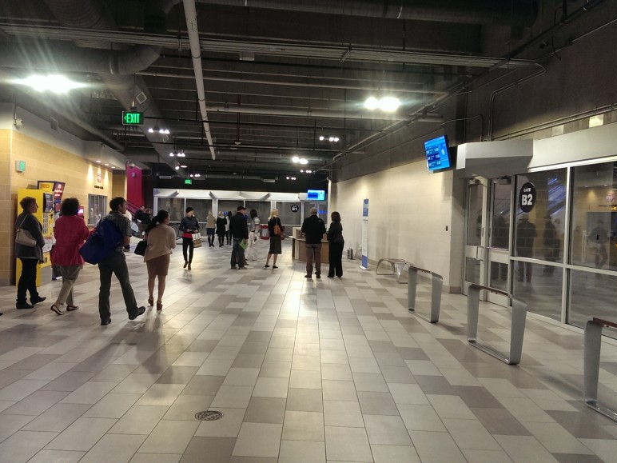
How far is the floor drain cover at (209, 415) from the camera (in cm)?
322.3
